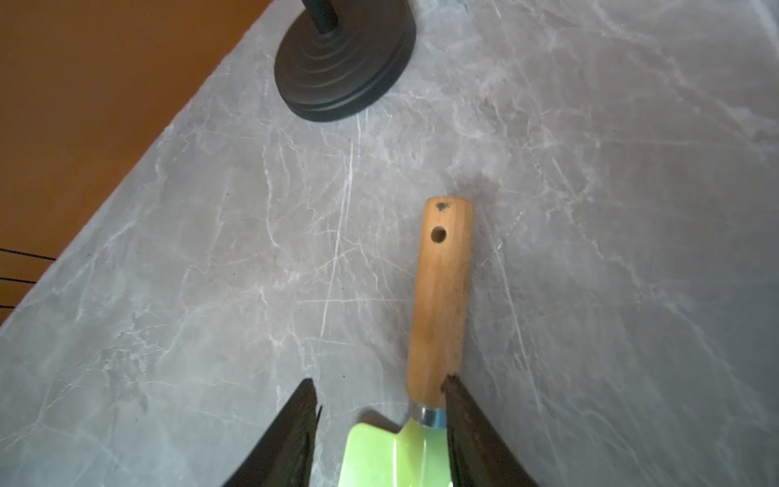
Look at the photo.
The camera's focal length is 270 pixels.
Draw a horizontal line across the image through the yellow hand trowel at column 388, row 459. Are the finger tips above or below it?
Above.
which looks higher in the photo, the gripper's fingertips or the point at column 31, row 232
The point at column 31, row 232.
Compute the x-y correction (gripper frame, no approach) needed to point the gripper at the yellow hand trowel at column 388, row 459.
Right: 3 millimetres; down: 50 millimetres.
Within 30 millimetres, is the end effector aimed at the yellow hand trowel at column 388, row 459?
No.
